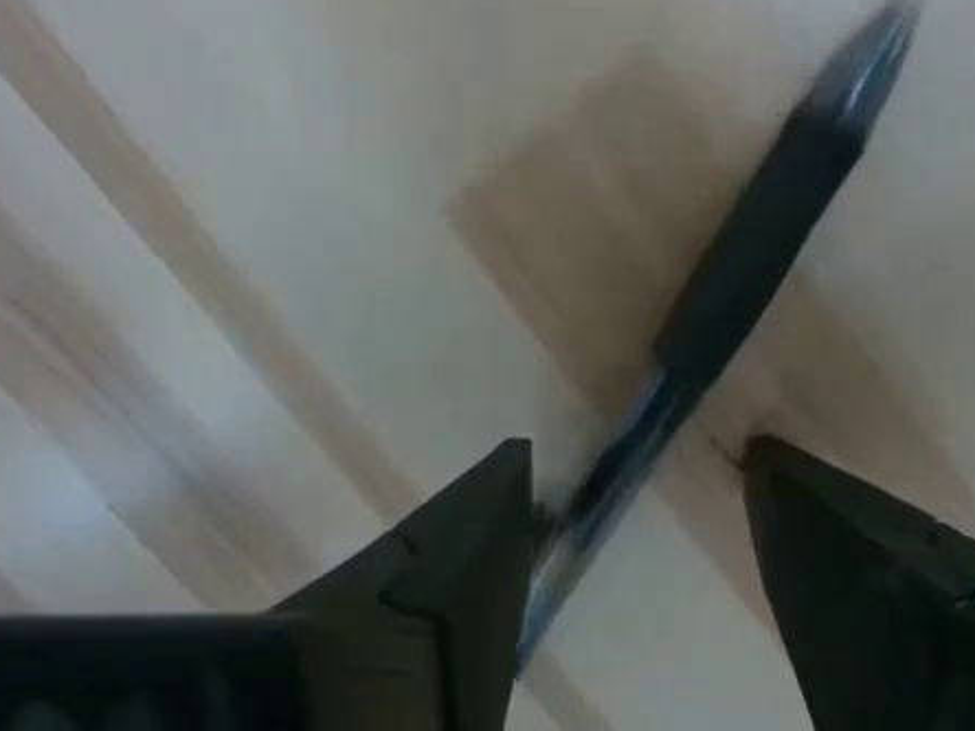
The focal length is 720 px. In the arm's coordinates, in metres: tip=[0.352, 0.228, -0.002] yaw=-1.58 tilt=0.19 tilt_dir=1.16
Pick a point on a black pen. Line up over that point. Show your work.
Black pen: at (747, 301)
Where the gripper would land: (644, 448)
Offset right in the image ≈ 0.015 m
Offset up in the image ≈ 0.025 m
Image right, in the arm's axes = (cos(yaw), sin(yaw)) = (cos(-1.58), sin(-1.58)) = (-0.009, -1.000)
Image up, in the arm's axes = (-sin(yaw), cos(yaw)) = (1.000, -0.009)
Move = offset right * image right + offset up * image up = 0.015 * (-0.009, -1.000) + 0.025 * (1.000, -0.009) = (0.025, -0.015) m
Goal = tip + move = (0.352, 0.228) + (0.025, -0.015) = (0.377, 0.213) m
Distance to move = sqrt(0.025^2 + (-0.015)^2) = 0.029 m
Lined up to begin with (within 0.02 m)? 0.029 >= 0.02, so no
